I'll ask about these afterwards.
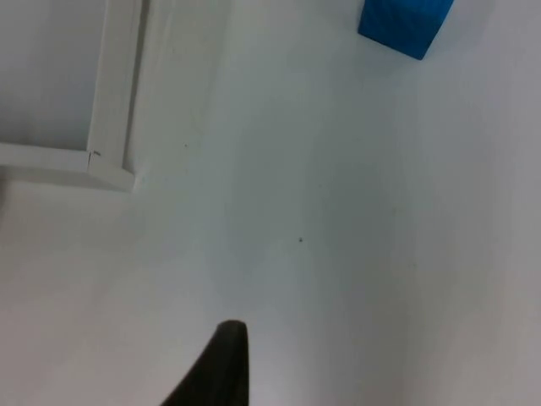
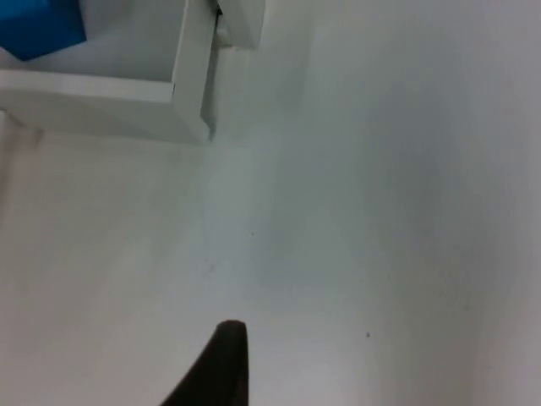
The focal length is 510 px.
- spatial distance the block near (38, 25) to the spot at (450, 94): 11.2 inches
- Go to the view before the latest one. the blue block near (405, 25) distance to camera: 12.7 inches
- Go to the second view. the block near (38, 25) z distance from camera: 14.2 inches
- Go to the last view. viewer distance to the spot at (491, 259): 12.9 inches
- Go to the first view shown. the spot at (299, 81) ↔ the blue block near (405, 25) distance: 3.0 inches
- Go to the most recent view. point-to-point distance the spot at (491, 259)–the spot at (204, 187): 7.6 inches
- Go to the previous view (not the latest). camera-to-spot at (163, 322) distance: 12.8 inches
